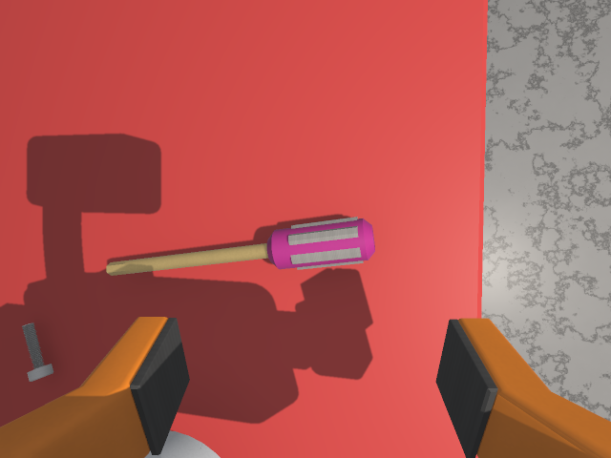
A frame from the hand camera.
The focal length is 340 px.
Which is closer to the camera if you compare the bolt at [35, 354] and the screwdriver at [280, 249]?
the screwdriver

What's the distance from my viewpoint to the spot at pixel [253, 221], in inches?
5.8 inches

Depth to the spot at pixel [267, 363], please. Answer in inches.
5.6 inches

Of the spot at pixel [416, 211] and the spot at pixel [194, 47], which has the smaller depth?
the spot at pixel [416, 211]

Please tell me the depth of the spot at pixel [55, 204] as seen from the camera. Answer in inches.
6.8 inches

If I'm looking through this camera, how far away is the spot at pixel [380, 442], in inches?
5.2 inches

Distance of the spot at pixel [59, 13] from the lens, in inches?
7.0 inches

